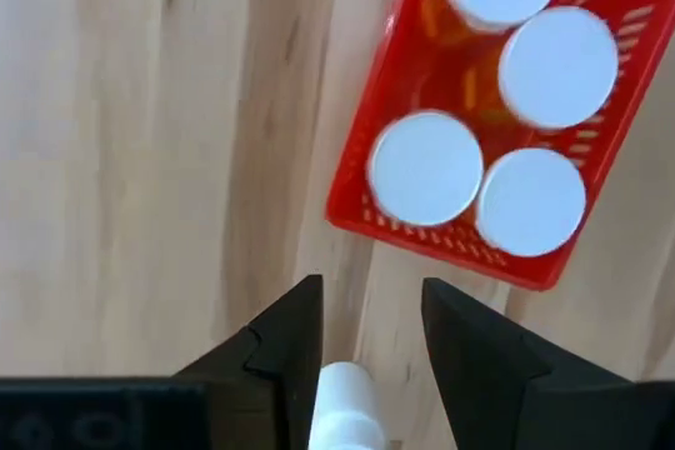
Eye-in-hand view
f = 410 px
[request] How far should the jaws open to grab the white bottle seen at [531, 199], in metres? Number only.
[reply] 0.044
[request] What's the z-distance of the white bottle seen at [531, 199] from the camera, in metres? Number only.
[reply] 0.165
